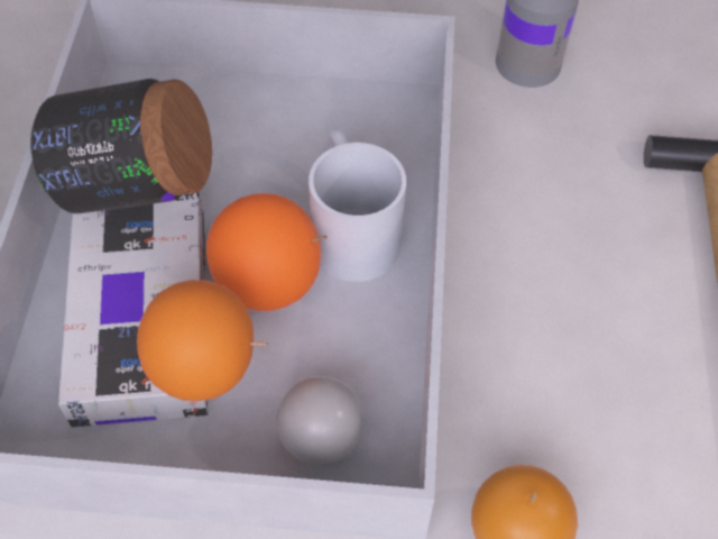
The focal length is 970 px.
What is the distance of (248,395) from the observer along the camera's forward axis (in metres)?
0.668

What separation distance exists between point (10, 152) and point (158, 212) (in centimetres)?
16.8

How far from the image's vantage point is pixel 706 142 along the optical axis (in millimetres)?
769

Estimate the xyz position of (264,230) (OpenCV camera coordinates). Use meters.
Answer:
(-0.063, -0.026, 0.645)

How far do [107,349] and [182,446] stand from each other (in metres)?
0.081

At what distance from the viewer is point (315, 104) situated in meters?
0.817

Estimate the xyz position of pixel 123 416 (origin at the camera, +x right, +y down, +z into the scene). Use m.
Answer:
(-0.156, 0.097, 0.646)

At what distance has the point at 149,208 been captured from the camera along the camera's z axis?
709 mm

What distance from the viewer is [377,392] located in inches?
26.42

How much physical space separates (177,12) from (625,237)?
0.399 metres

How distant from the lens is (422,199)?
0.764m

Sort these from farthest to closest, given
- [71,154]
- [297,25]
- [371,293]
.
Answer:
[297,25] > [371,293] > [71,154]

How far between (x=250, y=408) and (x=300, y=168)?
0.693 ft

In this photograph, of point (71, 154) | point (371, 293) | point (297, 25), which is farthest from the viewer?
point (297, 25)

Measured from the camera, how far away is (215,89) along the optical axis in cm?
82.5

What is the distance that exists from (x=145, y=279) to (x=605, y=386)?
33.0cm

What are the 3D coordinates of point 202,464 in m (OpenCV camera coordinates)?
(-0.103, 0.128, 0.640)

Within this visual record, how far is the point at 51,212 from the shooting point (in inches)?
28.88

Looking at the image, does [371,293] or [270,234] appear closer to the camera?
[270,234]

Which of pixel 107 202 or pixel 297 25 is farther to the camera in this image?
pixel 297 25

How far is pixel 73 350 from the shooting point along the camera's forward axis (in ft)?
2.112

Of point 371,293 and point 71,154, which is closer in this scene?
point 71,154

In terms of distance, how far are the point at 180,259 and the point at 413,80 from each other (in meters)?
0.273
